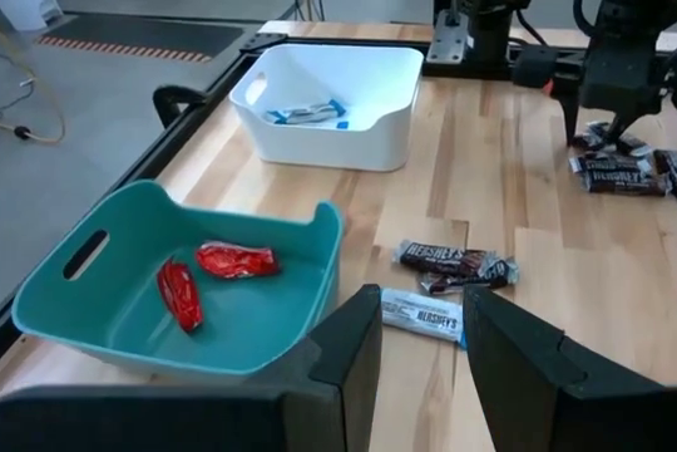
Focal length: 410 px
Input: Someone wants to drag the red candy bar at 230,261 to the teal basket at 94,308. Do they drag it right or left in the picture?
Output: Left
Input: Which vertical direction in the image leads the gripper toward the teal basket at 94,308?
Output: Down
